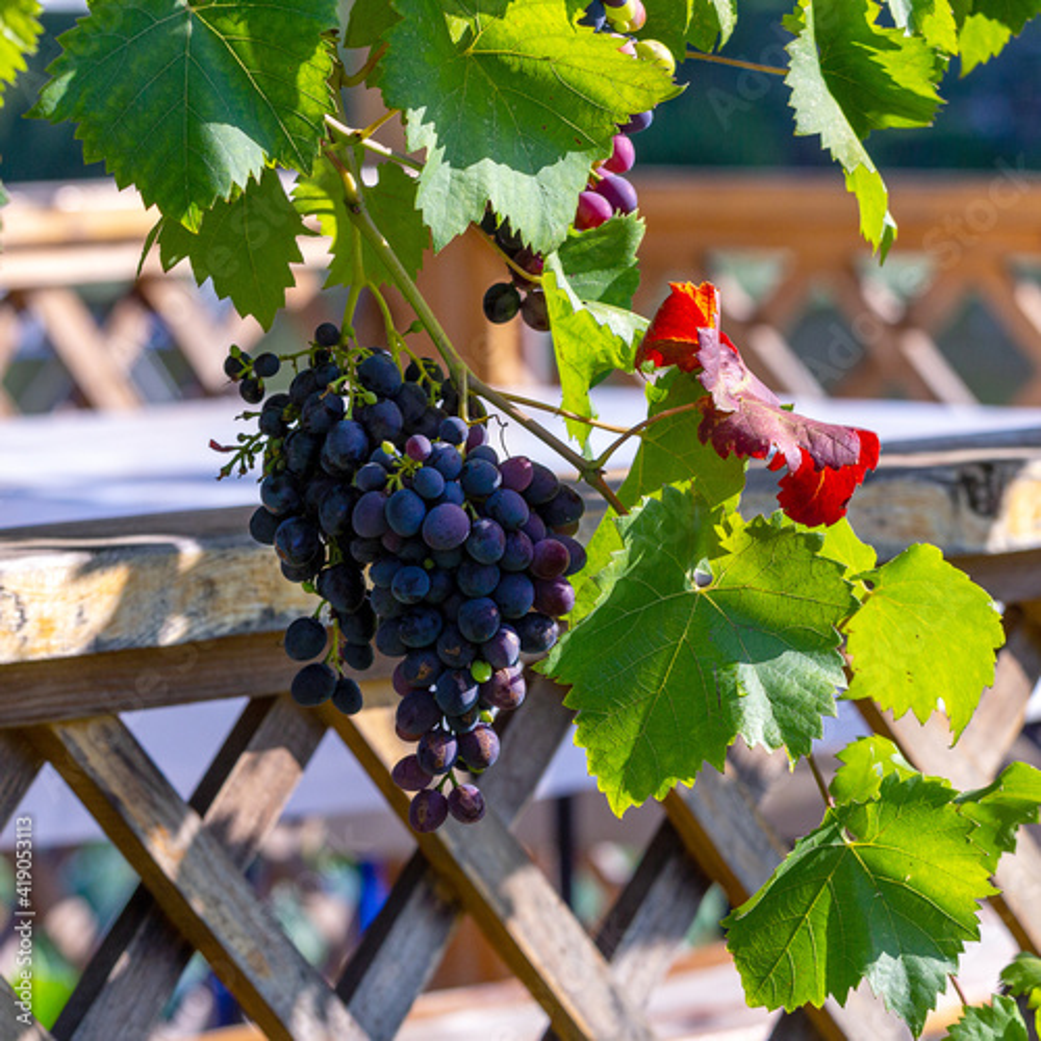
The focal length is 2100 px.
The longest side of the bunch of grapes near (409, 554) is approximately 0.187 meters.
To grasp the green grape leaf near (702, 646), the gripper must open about 0.117 meters.
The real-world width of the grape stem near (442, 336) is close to 0.006 meters.
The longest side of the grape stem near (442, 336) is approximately 0.178 meters.
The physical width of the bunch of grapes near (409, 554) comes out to 0.117 meters.
